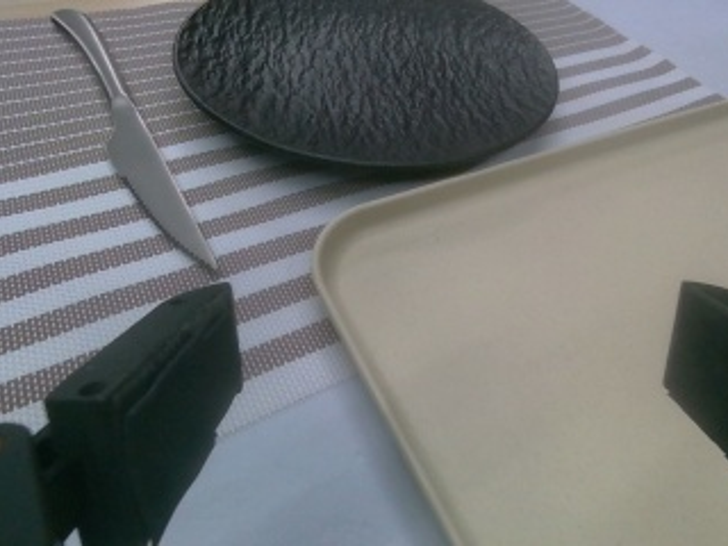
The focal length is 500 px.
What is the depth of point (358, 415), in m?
0.166
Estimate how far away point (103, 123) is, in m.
0.242
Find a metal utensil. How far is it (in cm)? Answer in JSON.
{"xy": [135, 153], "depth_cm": 22.7}
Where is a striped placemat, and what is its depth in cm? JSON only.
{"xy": [51, 265], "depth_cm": 18.5}
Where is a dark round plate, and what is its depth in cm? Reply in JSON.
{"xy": [403, 85], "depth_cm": 27.9}
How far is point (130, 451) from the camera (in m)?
0.061
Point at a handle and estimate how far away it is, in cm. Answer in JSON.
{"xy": [94, 48], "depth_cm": 27.6}
